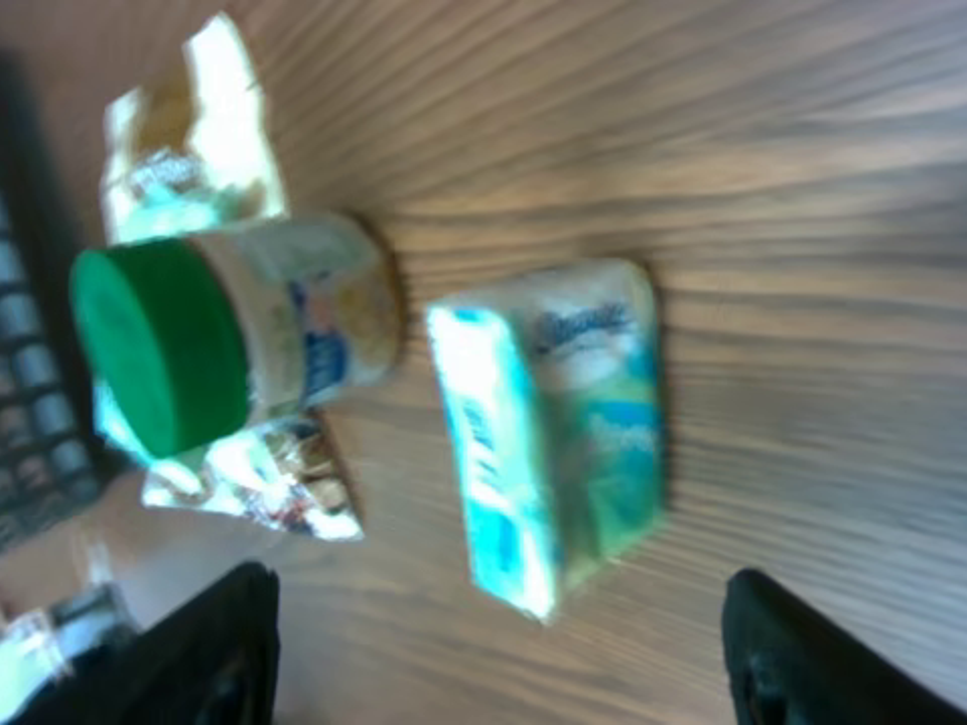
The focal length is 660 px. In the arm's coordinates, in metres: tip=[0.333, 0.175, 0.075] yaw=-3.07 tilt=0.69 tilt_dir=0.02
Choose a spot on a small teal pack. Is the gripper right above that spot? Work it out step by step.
Small teal pack: pixel (544, 339)
Where the gripper would land: (747, 402)
Offset right in the image ≈ -0.029 m
Offset up in the image ≈ 0.020 m
Image right, in the arm's axes = (cos(yaw), sin(yaw)) = (cos(-3.07), sin(-3.07)) = (-0.997, -0.072)
Image up, in the arm's axes = (-sin(yaw), cos(yaw)) = (0.072, -0.997)
Move = offset right × image right + offset up × image up = -0.029 × (-0.997, -0.072) + 0.020 × (0.072, -0.997) = (0.030, -0.018) m
Target = tip + move = (0.333, 0.175) + (0.030, -0.018) = (0.363, 0.157) m
Distance to move = √(0.030² + (-0.018)²) = 0.035 m
Lined up (within 0.02 m)? 0.035 ≥ 0.02, so no
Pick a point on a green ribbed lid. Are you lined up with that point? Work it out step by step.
Green ribbed lid: pixel (158, 331)
Where the gripper would land: (747, 402)
Offset right in the image ≈ -0.131 m
Offset up in the image ≈ 0.008 m
Image right, in the arm's axes = (cos(yaw), sin(yaw)) = (cos(-3.07), sin(-3.07)) = (-0.997, -0.072)
Image up, in the arm's axes = (-sin(yaw), cos(yaw)) = (0.072, -0.997)
Move = offset right × image right + offset up × image up = -0.131 × (-0.997, -0.072) + 0.008 × (0.072, -0.997) = (0.131, 0.001) m
Target = tip + move = (0.333, 0.175) + (0.131, 0.001) = (0.464, 0.176) m
Distance to move = √(0.131² + 0.001²) = 0.131 m
Lined up (within 0.02 m)? 0.131 ≥ 0.02, so no
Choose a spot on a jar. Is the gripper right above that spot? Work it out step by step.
Jar: pixel (238, 321)
Where the gripper would land: (747, 402)
Offset right in the image ≈ -0.127 m
Offset up in the image ≈ 0.007 m
Image right, in the arm's axes = (cos(yaw), sin(yaw)) = (cos(-3.07), sin(-3.07)) = (-0.997, -0.072)
Image up, in the arm's axes = (-sin(yaw), cos(yaw)) = (0.072, -0.997)
Move = offset right × image right + offset up × image up = -0.127 × (-0.997, -0.072) + 0.007 × (0.072, -0.997) = (0.127, 0.002) m
Target = tip + move = (0.333, 0.175) + (0.127, 0.002) = (0.460, 0.177) m
Distance to move = √(0.127² + 0.002²) = 0.127 m
Lined up (within 0.02 m)? 0.127 ≥ 0.02, so no
